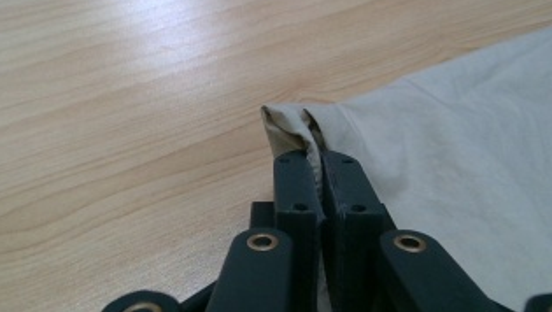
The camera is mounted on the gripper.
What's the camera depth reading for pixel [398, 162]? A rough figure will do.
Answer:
6 in
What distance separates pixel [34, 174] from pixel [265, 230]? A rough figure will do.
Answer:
5 in
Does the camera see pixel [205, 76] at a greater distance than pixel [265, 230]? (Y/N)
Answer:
Y
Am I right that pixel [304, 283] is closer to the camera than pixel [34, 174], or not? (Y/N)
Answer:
Y
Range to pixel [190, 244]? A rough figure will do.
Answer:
5 in
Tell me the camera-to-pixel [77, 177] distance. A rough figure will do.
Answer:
6 in
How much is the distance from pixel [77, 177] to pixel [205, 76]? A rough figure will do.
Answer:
3 in
